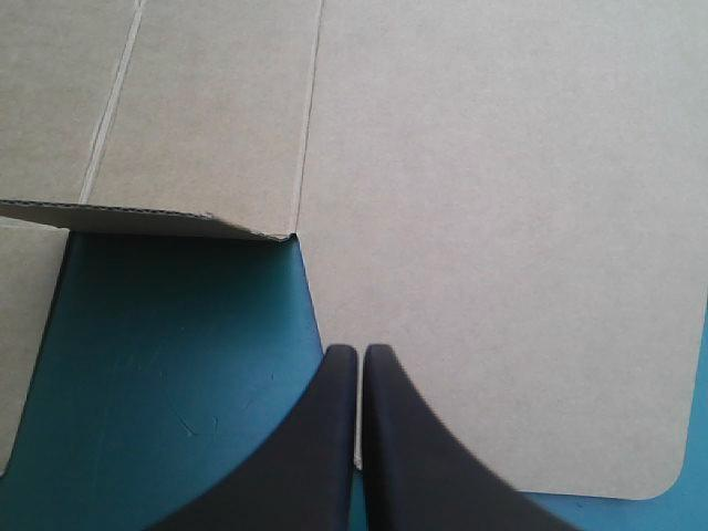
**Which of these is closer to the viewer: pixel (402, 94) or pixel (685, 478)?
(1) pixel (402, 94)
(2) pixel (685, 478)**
2

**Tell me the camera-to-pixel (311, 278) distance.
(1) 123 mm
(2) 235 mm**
2

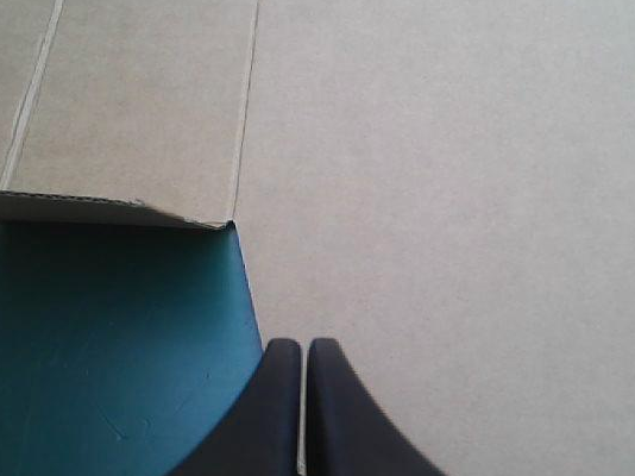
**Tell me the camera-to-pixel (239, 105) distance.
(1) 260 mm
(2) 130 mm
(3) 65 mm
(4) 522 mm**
1

